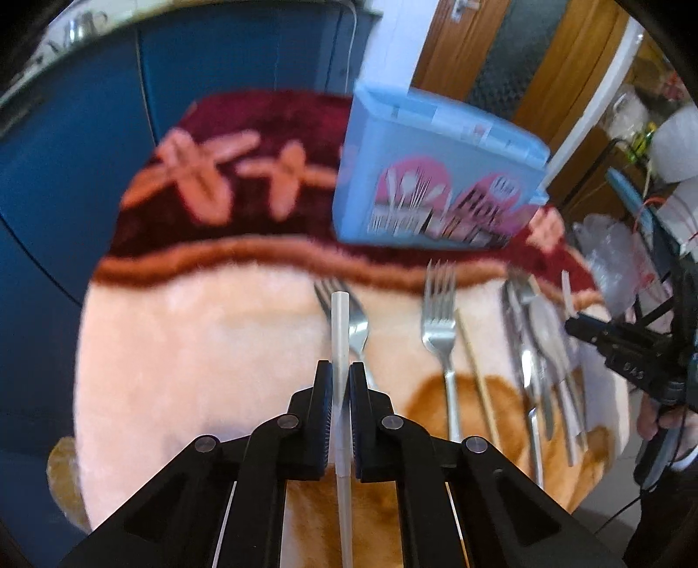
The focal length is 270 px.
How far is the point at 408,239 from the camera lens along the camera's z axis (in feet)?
0.696

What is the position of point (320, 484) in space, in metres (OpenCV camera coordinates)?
(-0.012, 0.103, 0.124)

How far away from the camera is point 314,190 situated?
22.6cm

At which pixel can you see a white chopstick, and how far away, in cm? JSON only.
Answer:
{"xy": [339, 332], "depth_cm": 13.0}

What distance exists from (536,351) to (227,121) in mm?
424

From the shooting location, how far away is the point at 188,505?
4.1 centimetres

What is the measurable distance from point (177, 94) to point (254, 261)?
58.3 cm

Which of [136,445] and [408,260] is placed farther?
[408,260]

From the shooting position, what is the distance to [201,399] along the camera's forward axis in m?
0.132

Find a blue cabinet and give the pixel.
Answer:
(87, 131)

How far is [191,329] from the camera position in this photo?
0.490ft

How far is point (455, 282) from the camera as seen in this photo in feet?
0.668

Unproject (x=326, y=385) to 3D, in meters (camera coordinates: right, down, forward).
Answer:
(-0.006, 0.034, 0.103)

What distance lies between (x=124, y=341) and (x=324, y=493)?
0.157 metres

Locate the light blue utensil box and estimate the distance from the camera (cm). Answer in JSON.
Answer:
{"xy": [436, 184], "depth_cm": 16.1}

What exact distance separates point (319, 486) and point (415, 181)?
7.64 inches

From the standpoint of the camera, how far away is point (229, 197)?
206 mm

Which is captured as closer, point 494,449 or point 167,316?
point 494,449

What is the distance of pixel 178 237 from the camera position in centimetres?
17.8

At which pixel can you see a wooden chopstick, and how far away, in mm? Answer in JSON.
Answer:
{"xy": [480, 384], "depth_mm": 166}

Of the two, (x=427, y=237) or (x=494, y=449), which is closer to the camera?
(x=494, y=449)
